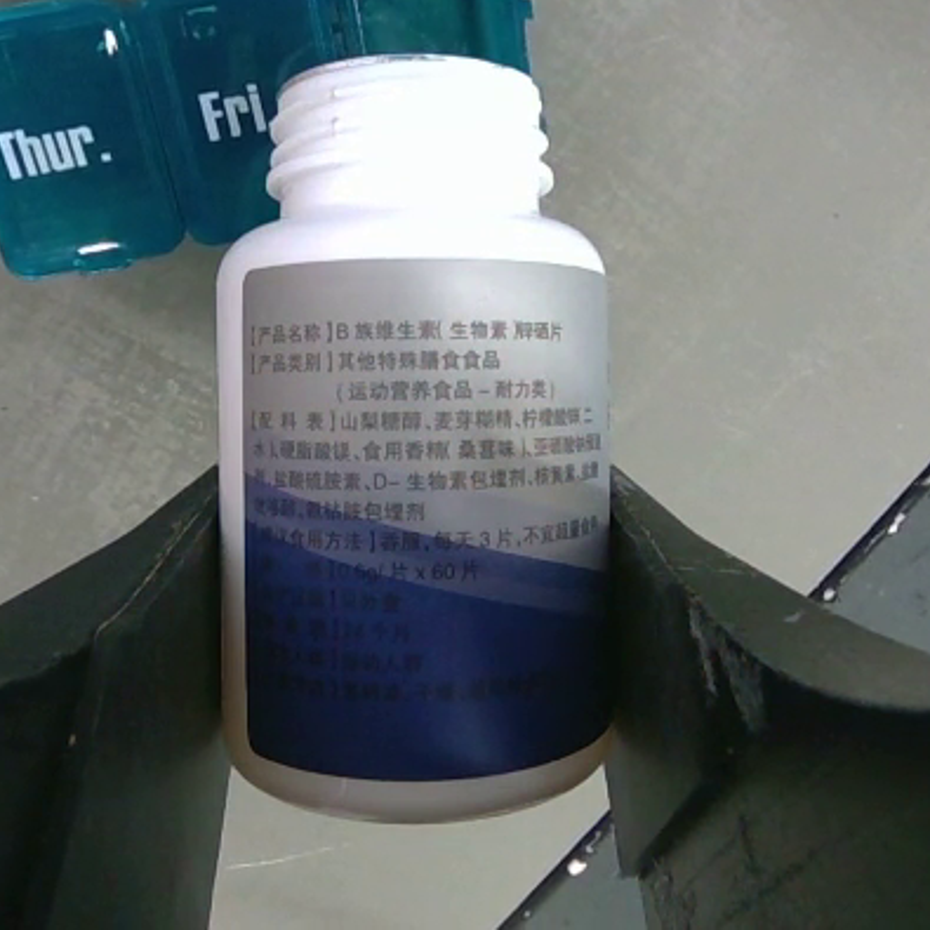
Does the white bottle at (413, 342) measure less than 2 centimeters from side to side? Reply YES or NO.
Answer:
NO
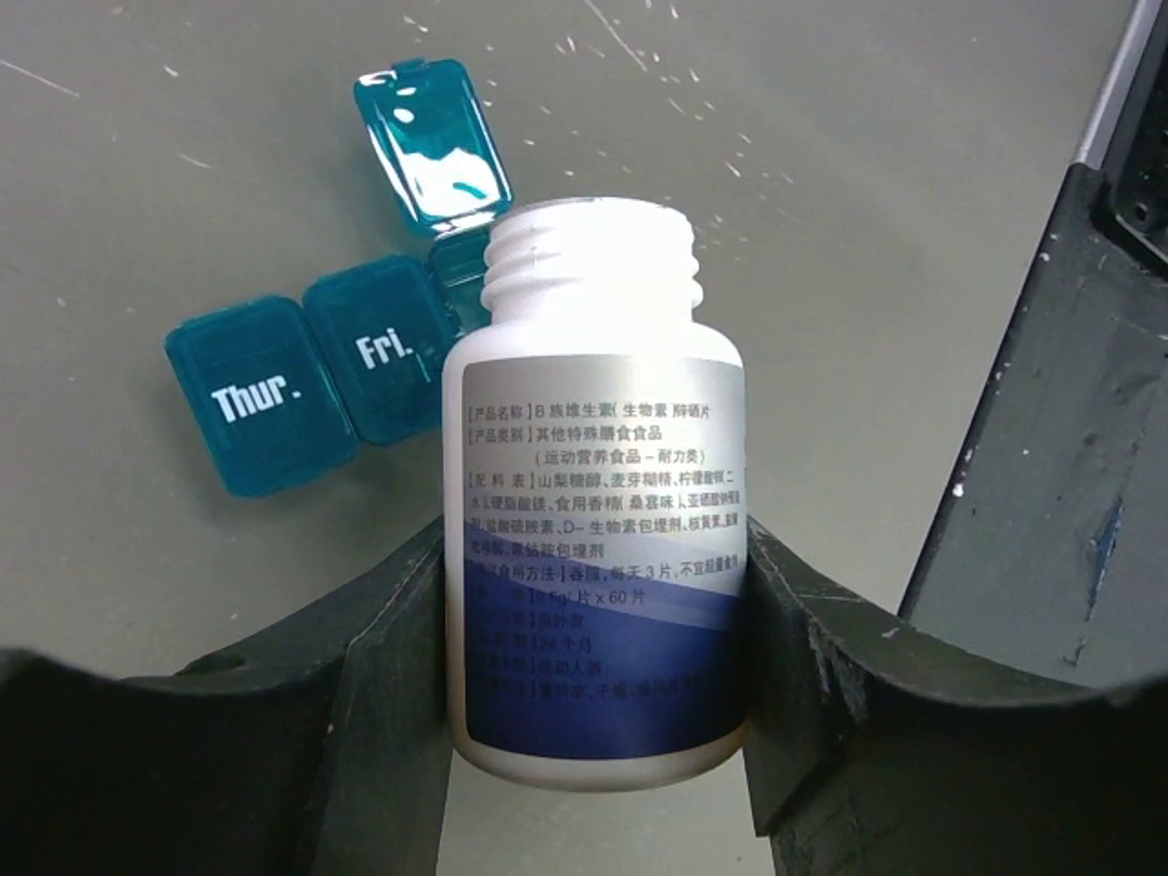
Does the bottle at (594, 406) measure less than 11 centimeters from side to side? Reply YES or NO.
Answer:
YES
